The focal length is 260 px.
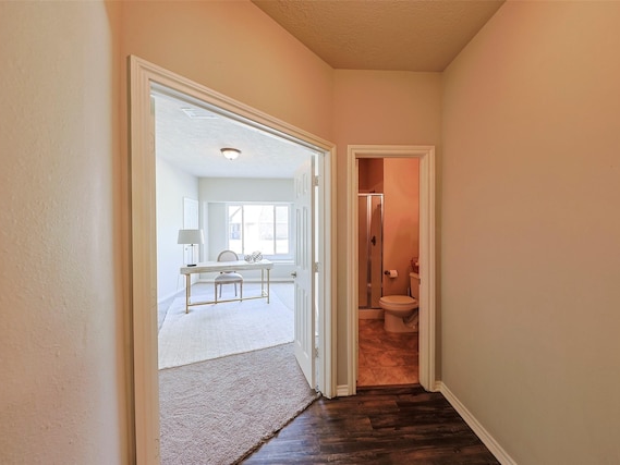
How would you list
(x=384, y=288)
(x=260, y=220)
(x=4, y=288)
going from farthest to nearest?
(x=260, y=220) > (x=384, y=288) > (x=4, y=288)

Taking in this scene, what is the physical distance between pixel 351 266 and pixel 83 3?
1.86 meters

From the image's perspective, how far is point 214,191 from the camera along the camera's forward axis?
6.34 m

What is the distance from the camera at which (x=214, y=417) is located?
189 cm

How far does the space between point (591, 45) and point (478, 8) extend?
0.72 meters

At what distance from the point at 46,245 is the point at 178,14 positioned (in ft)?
3.73

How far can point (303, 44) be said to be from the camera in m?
1.80

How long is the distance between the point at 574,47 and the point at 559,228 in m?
0.76

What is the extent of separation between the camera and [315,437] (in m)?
1.67

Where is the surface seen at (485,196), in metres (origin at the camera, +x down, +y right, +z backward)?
(-0.22, 1.09, -1.59)

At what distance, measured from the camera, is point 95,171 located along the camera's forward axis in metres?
0.88

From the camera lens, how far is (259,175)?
6.13 meters

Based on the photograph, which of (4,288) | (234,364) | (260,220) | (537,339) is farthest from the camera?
(260,220)

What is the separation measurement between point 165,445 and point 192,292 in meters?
4.12

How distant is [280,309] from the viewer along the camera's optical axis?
439cm

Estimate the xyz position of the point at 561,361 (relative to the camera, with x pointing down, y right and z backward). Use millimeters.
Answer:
(568, 1113, -1116)

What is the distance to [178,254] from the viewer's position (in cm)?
533

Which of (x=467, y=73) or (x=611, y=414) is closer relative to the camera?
(x=611, y=414)

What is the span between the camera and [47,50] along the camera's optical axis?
2.12 feet

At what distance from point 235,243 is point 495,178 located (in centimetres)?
595

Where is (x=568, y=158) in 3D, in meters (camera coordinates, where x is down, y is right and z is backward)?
(-0.32, 1.11, -1.08)

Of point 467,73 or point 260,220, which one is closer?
point 467,73
